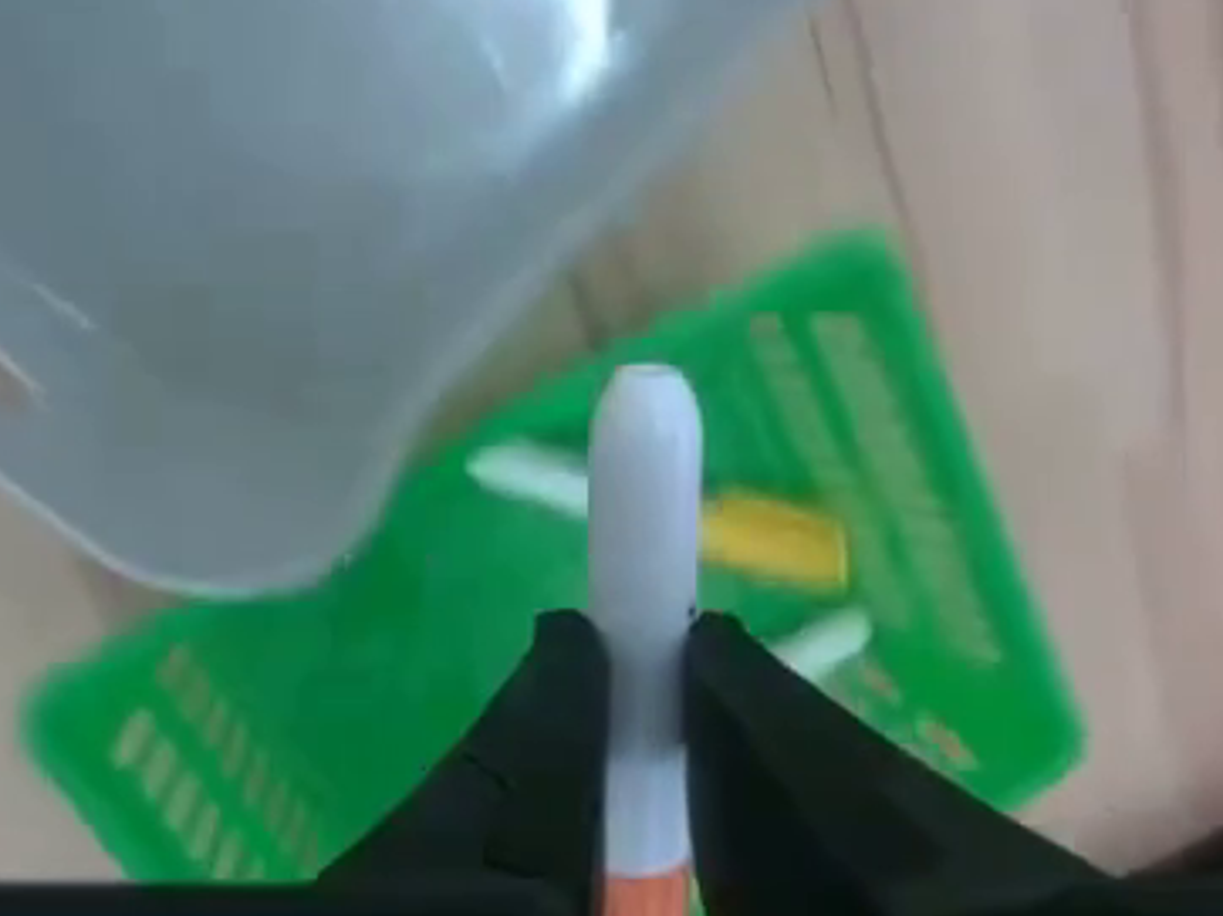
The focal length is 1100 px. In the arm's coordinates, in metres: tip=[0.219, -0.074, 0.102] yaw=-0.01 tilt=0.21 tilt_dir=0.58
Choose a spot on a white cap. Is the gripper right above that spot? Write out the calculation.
White cap: pixel (640, 583)
Going straight down, the gripper lands at: (491, 421)
Offset right in the picture ~ -0.003 m
Offset up in the picture ~ 0.011 m (measured in the arm's xy plane; from this camera angle, the point appears below the landing spot)
Picture right, in the arm's axes = (cos(yaw), sin(yaw)) = (cos(-0.01), sin(-0.01)) = (1.000, -0.010)
Picture up, in the arm's axes = (-sin(yaw), cos(yaw)) = (0.010, 1.000)
Move = offset right * picture right + offset up * picture up = -0.003 * (1.000, -0.010) + 0.011 * (0.010, 1.000) = (-0.003, 0.011) m
New position = tip + move = (0.219, -0.074) + (-0.003, 0.011) = (0.216, -0.063) m
Distance to move = sqrt((-0.003)**2 + 0.011**2) = 0.011 m
Lined up (within 0.02 m)? 0.011 < 0.02, so yes
